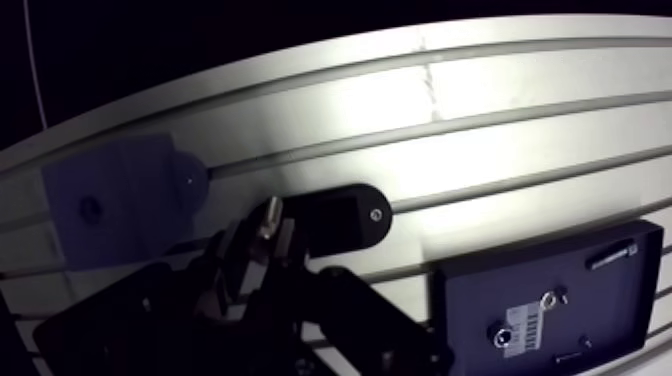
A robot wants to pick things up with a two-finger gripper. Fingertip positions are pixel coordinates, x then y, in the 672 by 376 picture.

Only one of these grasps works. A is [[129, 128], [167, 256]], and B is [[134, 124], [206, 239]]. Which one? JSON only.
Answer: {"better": "A", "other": "slips"}

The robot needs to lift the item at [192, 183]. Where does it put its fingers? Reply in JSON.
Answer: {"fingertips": [[115, 133], [177, 250]]}

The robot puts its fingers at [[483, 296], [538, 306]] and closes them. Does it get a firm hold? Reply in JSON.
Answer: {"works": false, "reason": "misses"}

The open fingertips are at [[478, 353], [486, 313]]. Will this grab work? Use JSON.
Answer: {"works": false, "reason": "slips"}

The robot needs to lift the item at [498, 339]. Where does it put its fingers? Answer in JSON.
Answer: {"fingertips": [[479, 346], [518, 316]]}

